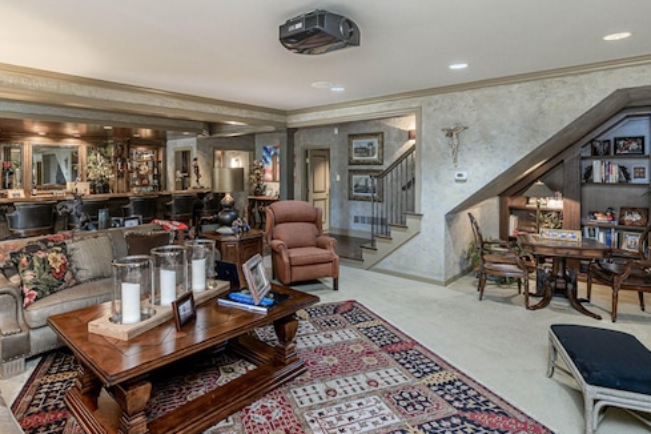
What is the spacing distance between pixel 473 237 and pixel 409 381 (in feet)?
11.6

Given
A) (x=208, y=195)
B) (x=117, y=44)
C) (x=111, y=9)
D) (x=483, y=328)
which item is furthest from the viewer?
(x=208, y=195)

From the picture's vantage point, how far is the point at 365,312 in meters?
4.02

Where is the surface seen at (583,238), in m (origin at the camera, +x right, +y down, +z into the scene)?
(2.86, 0.23, 4.62)

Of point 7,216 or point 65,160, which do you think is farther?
point 65,160

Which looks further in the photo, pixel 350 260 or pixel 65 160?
pixel 65 160

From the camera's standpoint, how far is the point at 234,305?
8.41 feet

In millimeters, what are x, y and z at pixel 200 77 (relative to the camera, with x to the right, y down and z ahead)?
(-1366, -1514, 4101)

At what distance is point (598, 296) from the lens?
15.9ft

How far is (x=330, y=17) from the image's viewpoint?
235cm

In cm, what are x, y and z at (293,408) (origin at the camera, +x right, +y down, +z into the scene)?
(-20, 113, 236)

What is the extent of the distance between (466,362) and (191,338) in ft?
6.71

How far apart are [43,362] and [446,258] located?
4.31 m

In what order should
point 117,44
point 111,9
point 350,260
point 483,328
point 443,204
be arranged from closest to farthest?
point 111,9, point 117,44, point 483,328, point 443,204, point 350,260

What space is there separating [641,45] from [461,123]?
1.74 meters

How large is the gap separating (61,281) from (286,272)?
2.21 metres

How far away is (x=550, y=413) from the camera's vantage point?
2429mm

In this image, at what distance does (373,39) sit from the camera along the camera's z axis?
9.89ft

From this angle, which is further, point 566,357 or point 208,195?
point 208,195

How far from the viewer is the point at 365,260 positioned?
582 cm

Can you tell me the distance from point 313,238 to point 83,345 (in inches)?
129

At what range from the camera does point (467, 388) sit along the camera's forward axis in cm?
267

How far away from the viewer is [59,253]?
316 centimetres
